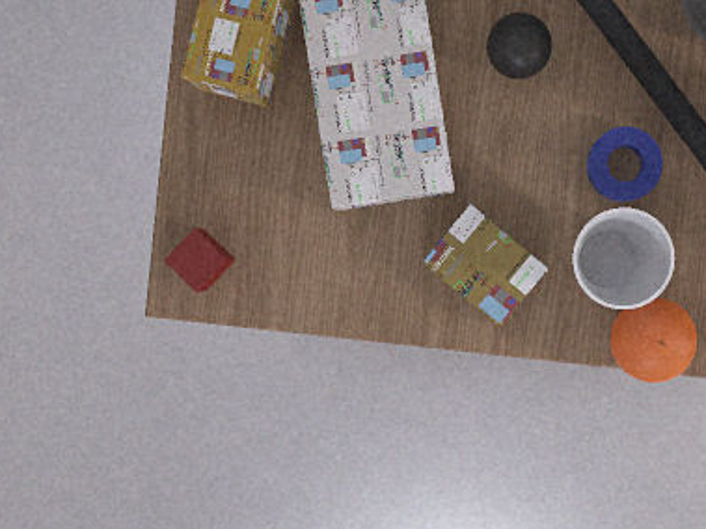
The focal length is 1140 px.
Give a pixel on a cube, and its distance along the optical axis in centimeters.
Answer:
(200,259), 100.0 centimeters

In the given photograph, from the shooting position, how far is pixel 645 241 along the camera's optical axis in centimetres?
96.8

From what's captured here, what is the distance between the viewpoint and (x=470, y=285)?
0.994m

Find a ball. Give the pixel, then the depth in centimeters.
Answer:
[518, 45], 96.1 centimeters

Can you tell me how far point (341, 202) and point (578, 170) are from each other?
0.710 feet

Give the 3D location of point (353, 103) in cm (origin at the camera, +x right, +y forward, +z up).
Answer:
(0.0, 97.1, 13.5)

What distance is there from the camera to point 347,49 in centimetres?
97.2

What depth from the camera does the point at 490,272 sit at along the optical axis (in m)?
0.993

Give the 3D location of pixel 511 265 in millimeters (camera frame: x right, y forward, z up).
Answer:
(138, 991, -1)

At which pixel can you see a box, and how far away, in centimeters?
(485,265), 99.3 centimeters

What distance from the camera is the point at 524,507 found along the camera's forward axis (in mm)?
1637

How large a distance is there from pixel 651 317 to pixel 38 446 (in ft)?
3.458

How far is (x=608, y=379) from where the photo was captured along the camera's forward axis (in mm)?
1627

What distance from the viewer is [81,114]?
1.689 metres

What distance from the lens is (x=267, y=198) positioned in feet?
3.397
